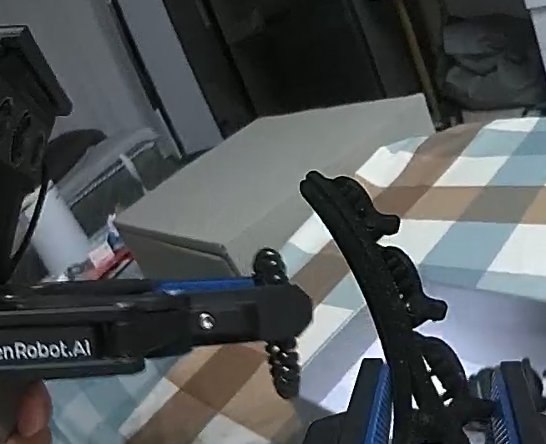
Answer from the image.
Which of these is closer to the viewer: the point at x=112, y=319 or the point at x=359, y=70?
The point at x=112, y=319

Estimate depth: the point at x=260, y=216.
53.2 cm

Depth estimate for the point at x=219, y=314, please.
16.5 cm

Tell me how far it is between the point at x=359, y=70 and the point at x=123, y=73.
200.6 cm

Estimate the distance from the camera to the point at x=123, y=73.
340.2 cm

